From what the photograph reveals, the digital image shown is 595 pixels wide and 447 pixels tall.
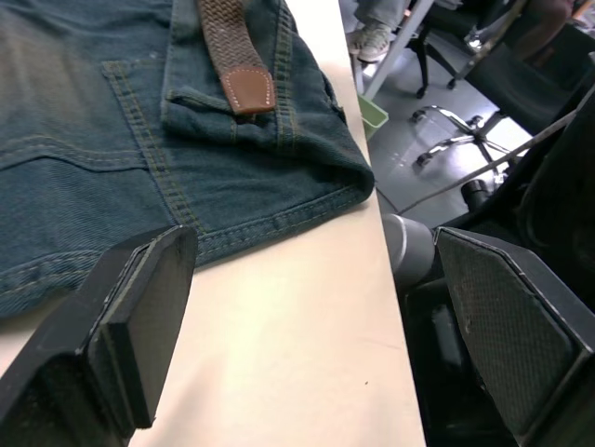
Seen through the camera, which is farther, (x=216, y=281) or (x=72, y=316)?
(x=216, y=281)

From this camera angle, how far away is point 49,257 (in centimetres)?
15.2

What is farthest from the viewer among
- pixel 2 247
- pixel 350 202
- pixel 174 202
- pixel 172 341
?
pixel 350 202

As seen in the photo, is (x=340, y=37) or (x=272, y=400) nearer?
(x=272, y=400)

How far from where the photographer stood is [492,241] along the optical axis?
0.268ft

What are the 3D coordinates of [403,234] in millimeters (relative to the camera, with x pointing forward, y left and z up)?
(405, -117, -13)

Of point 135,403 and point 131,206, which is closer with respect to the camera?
point 135,403

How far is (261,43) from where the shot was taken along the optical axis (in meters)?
0.27

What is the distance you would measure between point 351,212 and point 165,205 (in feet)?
0.39

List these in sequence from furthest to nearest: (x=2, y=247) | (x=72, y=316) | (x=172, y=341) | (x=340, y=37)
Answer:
1. (x=340, y=37)
2. (x=2, y=247)
3. (x=172, y=341)
4. (x=72, y=316)

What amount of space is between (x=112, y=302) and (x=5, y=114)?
0.634 ft

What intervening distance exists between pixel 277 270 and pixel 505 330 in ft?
0.45

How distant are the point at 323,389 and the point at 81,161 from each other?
16.4cm

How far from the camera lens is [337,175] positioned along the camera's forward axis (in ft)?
0.77

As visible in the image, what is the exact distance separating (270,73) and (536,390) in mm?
253

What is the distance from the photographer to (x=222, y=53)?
0.25m

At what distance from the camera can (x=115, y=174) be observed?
0.611 ft

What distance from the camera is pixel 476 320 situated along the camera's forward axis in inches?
3.31

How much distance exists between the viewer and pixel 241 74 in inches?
9.46

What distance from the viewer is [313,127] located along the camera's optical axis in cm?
23.7

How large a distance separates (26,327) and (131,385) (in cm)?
10.7

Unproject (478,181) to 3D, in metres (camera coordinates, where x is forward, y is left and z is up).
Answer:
(0.643, -0.321, 0.074)

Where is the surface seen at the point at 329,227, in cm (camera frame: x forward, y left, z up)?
(22.8, -2.0, -0.3)
